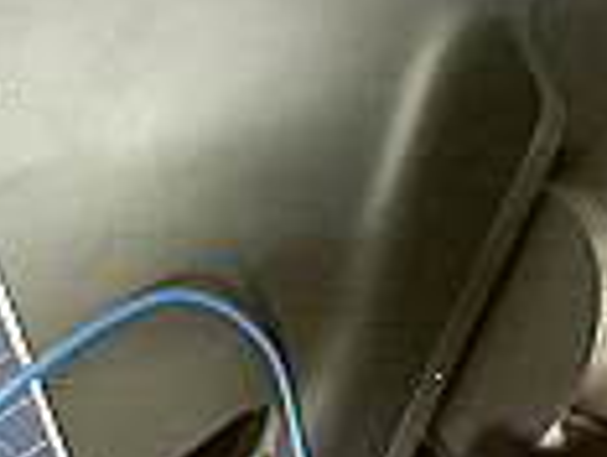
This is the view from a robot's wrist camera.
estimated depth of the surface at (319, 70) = 17.4 centimeters
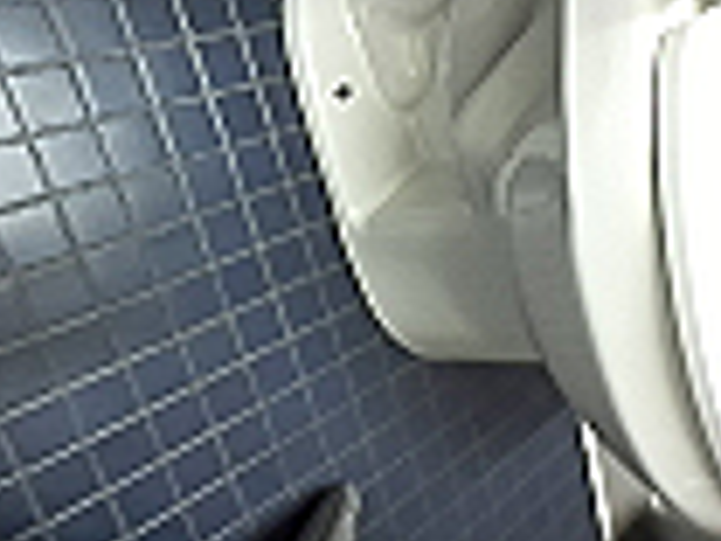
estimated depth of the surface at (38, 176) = 54.5 centimeters
